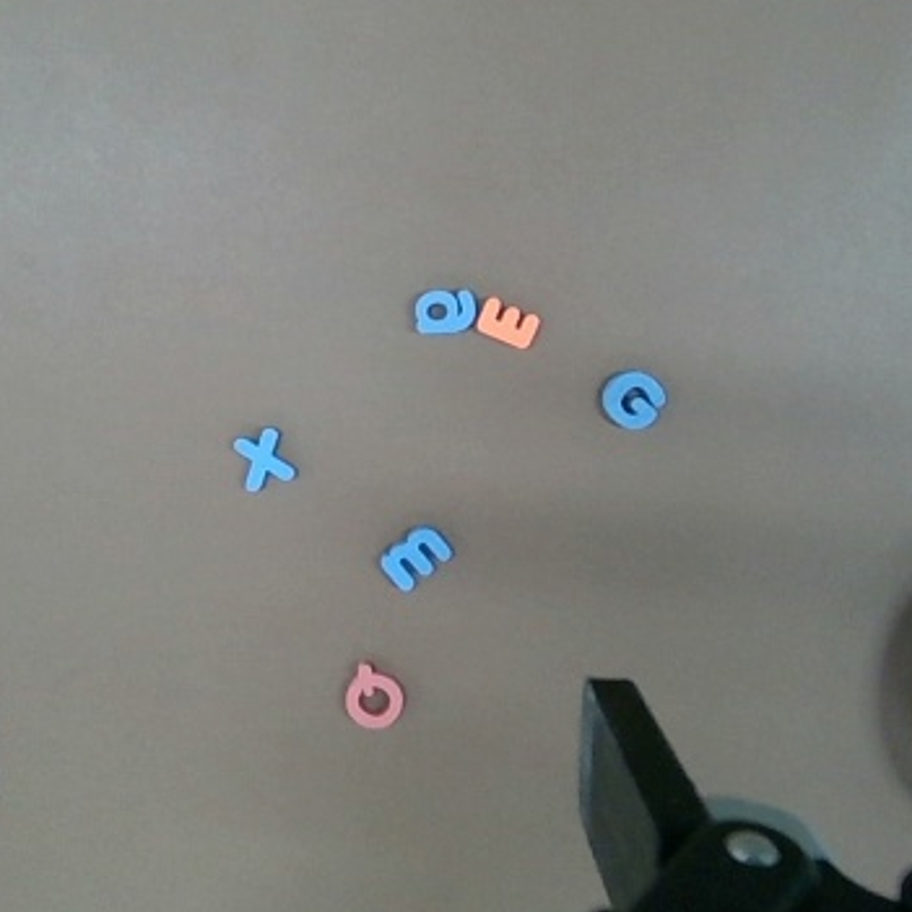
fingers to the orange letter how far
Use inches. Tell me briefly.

Around 16.5 in, I'd say.

